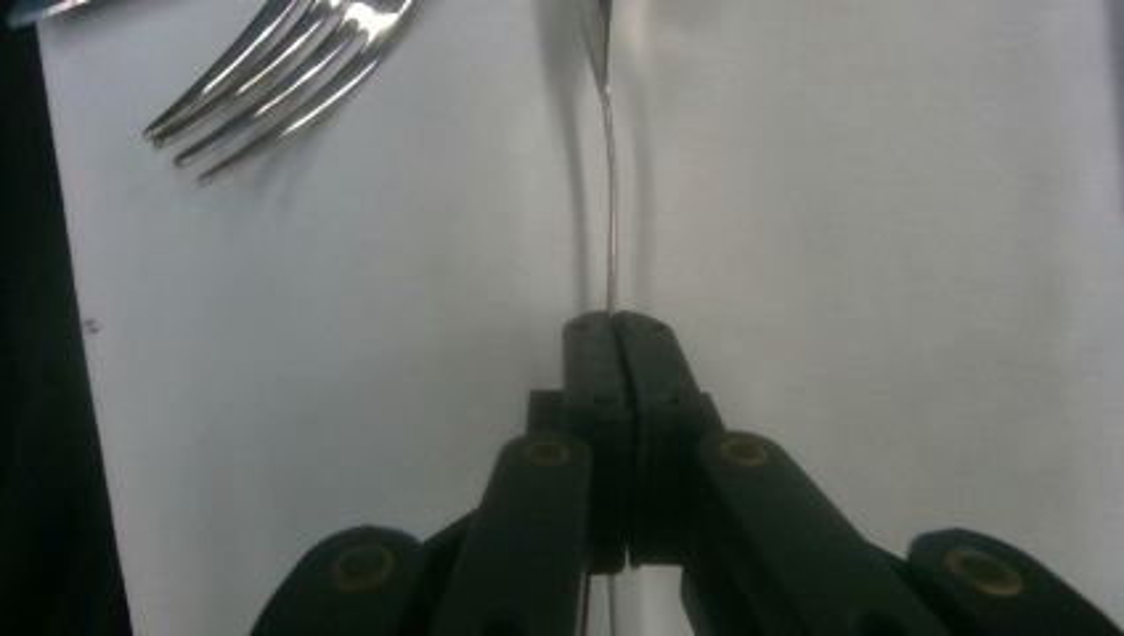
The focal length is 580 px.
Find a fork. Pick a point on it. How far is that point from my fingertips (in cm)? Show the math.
Where the fingertips would meet: pixel (606, 351), depth: about 11.2 cm
Fork: pixel (324, 38), depth: about 11.2 cm
Forward = object depth - fingertip depth = 11.2 - 11.2 = 0.0 cm
Right of the fingertips: about -5.5 cm
Down from the fingertips: about -6.1 cm
Straight-line distance = sqrt(forward^2 + right^2 + down^2) = sqrt(0.0^2 + (-5.5)^2 + (-6.1)^2) = 8.2 cm
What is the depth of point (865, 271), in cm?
12.1
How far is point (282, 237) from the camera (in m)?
0.116
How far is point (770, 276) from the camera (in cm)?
12.0
